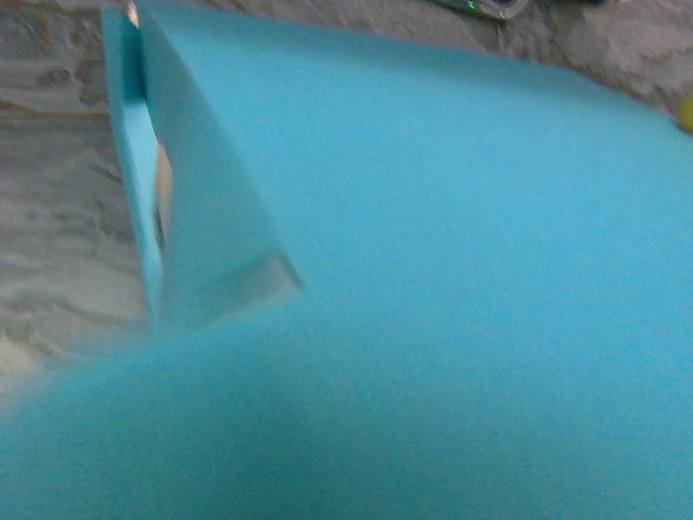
Checking: how far is pixel (125,187) from pixel (97,349)? (in centimeters) No need to be exact. -> 5 centimeters
I need to know: is pixel (116,310) over 6.5 centimeters from the camera? Write 1 for yes and 0 for no. -> 1
How far apart, point to point, are pixel (534,60) and pixel (116,310)? (in centimeters) No need to be exact. -> 26 centimeters
camera to pixel (37,353) distance pls
(in centimeters) No need to be exact. -> 11 centimeters
Pixel (534,60) and pixel (97,349): which one is nearer to the camera? -> pixel (97,349)
Can you tell how far pixel (50,52) is from the camera? (in centimeters) No need to be exact. -> 14 centimeters
At what distance from the camera does pixel (125,187) appear? (in centimeters) No need to be exact. -> 13 centimeters
At what distance from the camera does pixel (81,306) appear? (in centimeters) No need to be exact. -> 12 centimeters
